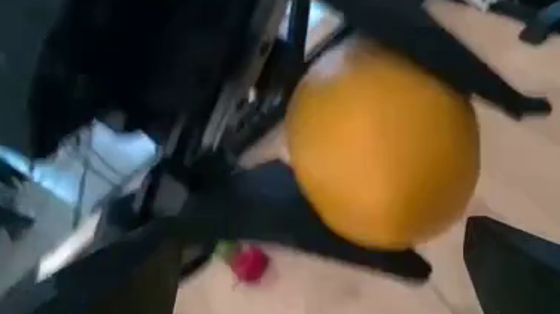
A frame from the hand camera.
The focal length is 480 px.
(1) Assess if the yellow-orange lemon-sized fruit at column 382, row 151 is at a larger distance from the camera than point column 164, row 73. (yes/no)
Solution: No.
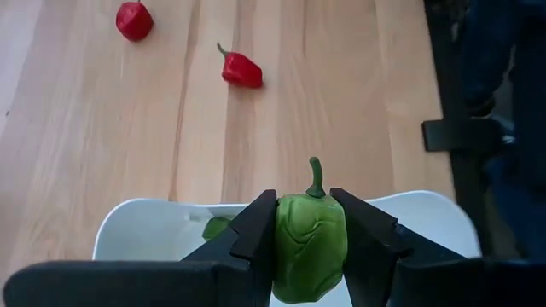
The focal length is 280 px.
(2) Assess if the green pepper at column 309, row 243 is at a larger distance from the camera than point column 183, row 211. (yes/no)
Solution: No.
